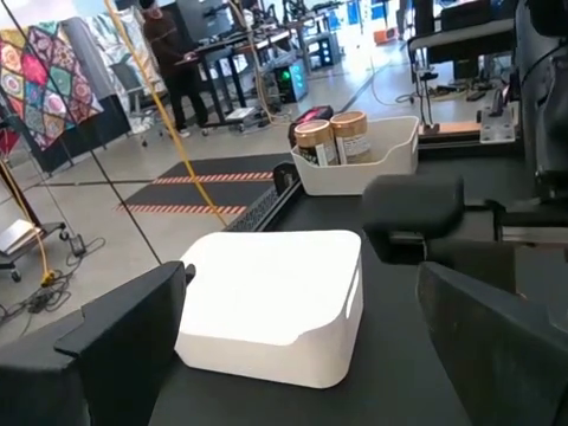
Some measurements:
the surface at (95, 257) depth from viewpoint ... 100 in.
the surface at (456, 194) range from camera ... 6 in.
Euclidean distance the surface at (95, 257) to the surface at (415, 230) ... 108 in.
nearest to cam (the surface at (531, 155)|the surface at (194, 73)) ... The surface at (531, 155).
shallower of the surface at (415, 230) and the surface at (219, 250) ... The surface at (415, 230).
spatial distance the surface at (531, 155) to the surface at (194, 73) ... 186 in.
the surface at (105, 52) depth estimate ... 202 in.
